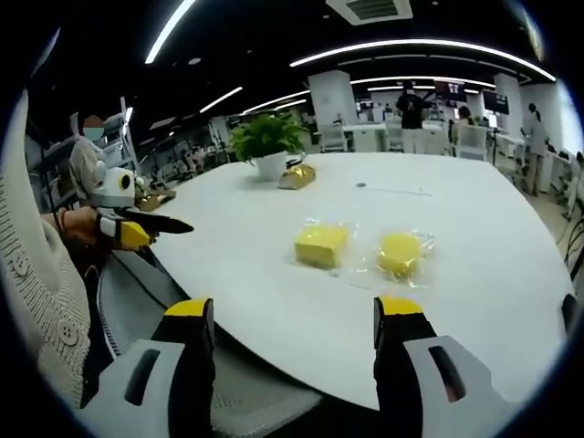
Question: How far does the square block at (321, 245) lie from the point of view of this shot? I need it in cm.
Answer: Maybe 34.1 centimeters.

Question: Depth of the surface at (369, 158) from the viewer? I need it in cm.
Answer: About 98.2 centimeters from the camera.

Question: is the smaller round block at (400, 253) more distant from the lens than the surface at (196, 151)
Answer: No

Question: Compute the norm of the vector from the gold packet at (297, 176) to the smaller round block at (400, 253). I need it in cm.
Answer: About 53.3 centimeters apart.

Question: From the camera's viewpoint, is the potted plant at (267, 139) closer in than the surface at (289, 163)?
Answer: Yes

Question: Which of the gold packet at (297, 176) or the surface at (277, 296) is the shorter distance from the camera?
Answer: The surface at (277, 296) sits closer.

